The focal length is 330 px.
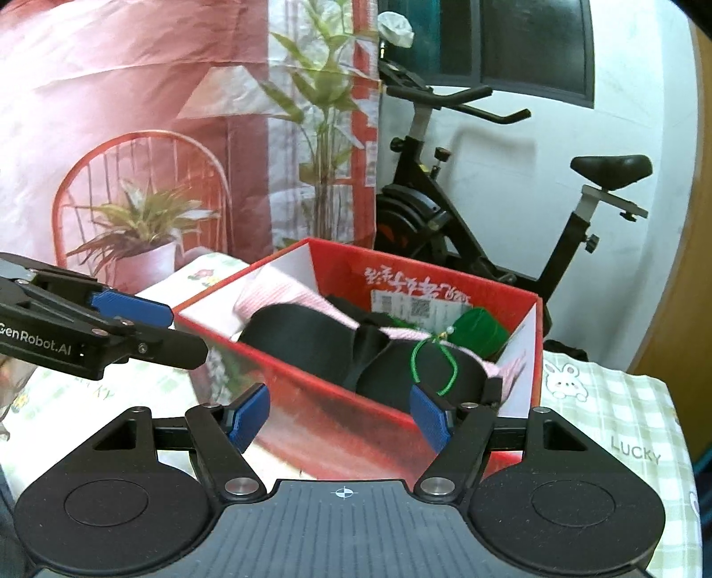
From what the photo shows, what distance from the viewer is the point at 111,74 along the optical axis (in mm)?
390

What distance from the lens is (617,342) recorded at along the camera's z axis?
0.94 metres

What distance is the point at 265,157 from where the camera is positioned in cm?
73.5

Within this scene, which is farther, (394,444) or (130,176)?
(130,176)

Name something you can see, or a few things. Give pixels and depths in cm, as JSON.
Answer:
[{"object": "pouch", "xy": [481, 331], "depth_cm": 32.8}]

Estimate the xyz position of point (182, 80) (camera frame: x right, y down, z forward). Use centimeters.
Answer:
(-32.5, -47.4, 50.2)

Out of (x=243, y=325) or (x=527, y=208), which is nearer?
(x=243, y=325)

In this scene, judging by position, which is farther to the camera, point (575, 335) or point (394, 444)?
point (575, 335)

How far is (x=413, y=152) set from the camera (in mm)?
1005

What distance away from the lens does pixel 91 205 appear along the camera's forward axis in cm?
48.5

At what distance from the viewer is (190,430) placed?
0.08 metres

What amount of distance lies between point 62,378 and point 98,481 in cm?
47.8

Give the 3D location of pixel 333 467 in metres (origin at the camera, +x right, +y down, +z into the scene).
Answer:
(-0.006, 0.125, 0.245)

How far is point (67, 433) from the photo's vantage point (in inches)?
10.97

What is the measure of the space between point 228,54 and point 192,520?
806 millimetres

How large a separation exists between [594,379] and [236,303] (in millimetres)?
507

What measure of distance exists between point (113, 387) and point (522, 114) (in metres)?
1.27

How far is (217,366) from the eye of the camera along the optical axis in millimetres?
268
